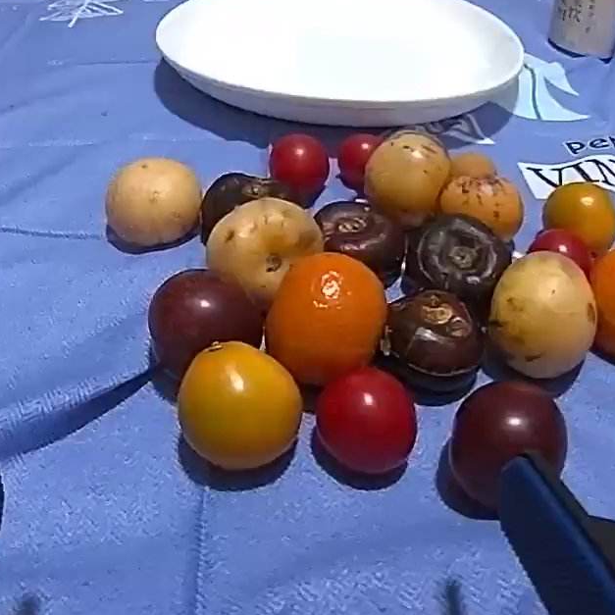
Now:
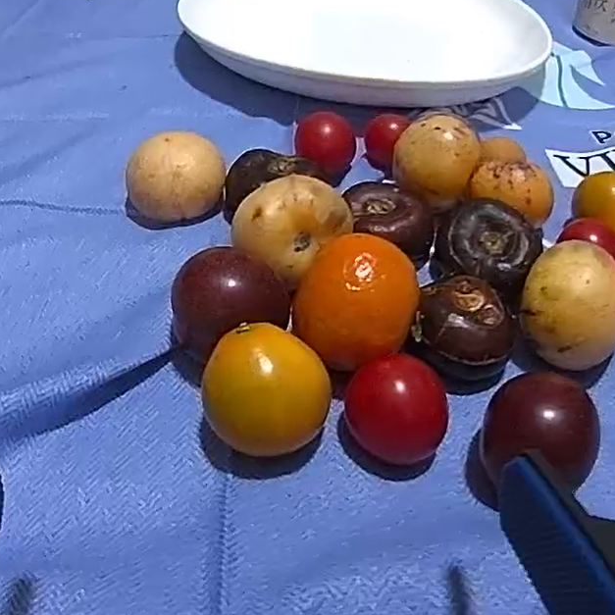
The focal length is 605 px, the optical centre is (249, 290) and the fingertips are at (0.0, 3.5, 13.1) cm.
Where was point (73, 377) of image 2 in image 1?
[56, 396]
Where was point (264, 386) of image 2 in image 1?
[236, 403]
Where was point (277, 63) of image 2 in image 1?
[253, 87]
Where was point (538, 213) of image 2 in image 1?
[507, 226]
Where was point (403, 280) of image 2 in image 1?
[370, 296]
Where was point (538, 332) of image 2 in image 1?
[506, 342]
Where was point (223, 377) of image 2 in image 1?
[197, 394]
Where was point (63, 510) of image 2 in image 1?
[48, 522]
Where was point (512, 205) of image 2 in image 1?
[481, 219]
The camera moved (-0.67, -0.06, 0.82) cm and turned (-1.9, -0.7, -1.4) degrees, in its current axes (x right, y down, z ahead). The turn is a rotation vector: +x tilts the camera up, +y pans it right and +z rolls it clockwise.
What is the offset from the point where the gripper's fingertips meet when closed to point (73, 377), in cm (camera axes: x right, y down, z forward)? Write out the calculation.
Match in image 1: (56, 396)
Lens distortion: too large to triangulate
Estimated depth ≈ 19.1 cm
Right of the camera ≈ -5.8 cm
Down from the camera ≈ 2.8 cm
Offset = (right, down, depth) − fingertips = (-5.8, 2.8, 19.1) − (0.0, 3.5, 13.1) = (-5.8, -0.7, 6.0) cm
Is that point where the fingertips would close? no
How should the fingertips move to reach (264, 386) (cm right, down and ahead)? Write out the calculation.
Match in image 1: (236, 403)
Lens distortion: small
With the camera's turn undone = (236, 403) rotated by (1.9, 0.7, 1.4) degrees = (241, 382)
Shift in x = 241 − 264 = -23 px
Pixels from centre = 241 − 249 = -8 px
Depth = (focal length × move right − pixels from centre × move ahead) ÷ shift = (605 × (-0.67) − (-8) × 0.82) ÷ (-23) = (-405.35 − (-6.56)) ÷ (-23) = -398.79 ÷ (-23) = 17.3 cm
Right of the camera = (x − centre x) × depth ÷ focal length = (264 − 249) × 17.3 ÷ 605 = 0.4 cm
Down from the camera = (y − centre y) × depth ÷ focal length = (386 − 290) × 17.3 ÷ 605 = 2.7 cm
Offset = (right, down, depth) − fingertips = (0.4, 2.7, 17.3) − (0.0, 3.5, 13.1) = (0.4, -0.8, 4.2) cm
Is that point where the fingertips would close? no
